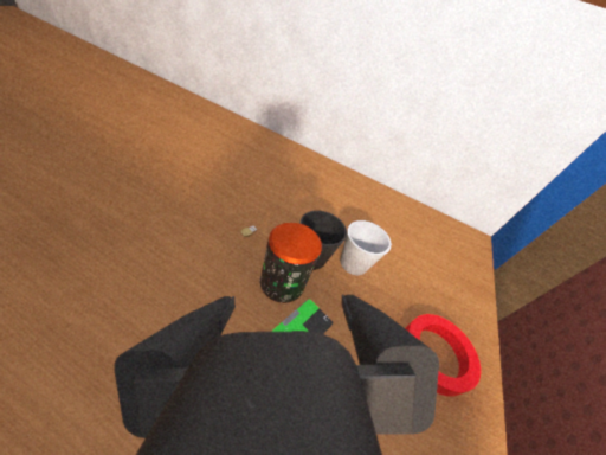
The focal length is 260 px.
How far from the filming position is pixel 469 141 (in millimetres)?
602

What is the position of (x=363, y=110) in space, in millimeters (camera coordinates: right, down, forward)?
(154, -295, 669)

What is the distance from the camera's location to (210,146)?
663mm

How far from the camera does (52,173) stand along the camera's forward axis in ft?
1.590

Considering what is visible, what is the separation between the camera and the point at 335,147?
2.493 ft

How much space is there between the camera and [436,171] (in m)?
0.670

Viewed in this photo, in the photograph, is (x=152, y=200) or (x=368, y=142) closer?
(x=152, y=200)

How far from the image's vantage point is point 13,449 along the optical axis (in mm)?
245

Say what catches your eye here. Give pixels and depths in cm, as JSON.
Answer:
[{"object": "can", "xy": [289, 261], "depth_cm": 33.5}, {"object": "plug", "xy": [247, 231], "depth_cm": 48.6}, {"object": "card", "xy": [305, 319], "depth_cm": 40.0}, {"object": "cup", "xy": [326, 232], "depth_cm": 47.9}]

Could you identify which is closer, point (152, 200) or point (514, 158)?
point (152, 200)

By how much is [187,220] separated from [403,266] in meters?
0.421

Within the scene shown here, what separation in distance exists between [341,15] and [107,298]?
0.696 meters

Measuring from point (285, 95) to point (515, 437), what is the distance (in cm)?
98.6

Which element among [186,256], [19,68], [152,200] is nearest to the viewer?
[186,256]

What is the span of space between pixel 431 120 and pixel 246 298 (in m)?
0.564

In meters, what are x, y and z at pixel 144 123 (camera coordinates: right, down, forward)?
(-0.398, -0.261, 0.665)

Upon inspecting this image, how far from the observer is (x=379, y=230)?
473 millimetres

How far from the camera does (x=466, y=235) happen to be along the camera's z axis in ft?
2.136
